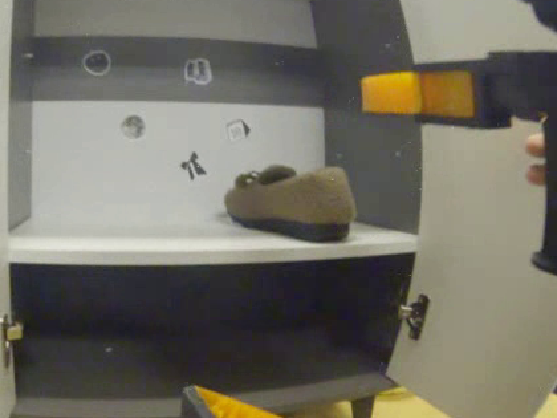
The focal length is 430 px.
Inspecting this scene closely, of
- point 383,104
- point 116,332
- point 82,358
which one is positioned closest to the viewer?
point 383,104

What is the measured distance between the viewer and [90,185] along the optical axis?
1.967 feet

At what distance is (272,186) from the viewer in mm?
506

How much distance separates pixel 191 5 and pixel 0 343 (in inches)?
25.17

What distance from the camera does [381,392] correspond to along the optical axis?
1.598ft

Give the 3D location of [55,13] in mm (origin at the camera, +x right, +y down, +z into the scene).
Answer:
(-325, -363, 544)

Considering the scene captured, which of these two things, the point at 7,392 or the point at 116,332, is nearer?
the point at 7,392

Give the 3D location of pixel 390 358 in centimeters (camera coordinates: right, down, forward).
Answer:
(16.7, 20.7, 51.2)

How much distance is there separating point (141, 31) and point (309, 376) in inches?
24.66

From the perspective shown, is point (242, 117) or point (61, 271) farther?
point (242, 117)

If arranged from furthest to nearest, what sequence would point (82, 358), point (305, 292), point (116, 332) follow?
point (305, 292) → point (116, 332) → point (82, 358)

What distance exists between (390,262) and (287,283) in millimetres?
233

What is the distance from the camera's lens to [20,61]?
0.460 metres

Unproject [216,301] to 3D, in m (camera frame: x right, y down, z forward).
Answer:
(-0.092, 0.169, 0.673)

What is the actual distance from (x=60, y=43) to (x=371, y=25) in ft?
1.596

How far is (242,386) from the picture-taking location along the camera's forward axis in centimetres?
48.3

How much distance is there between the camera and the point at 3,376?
29.6 centimetres

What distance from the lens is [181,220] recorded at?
0.664 meters

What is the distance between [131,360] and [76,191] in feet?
0.994

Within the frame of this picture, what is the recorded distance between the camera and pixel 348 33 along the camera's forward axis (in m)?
0.633

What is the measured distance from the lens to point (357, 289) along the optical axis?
61.3 cm

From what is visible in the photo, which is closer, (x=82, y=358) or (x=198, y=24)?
(x=82, y=358)

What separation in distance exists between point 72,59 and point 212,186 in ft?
1.064
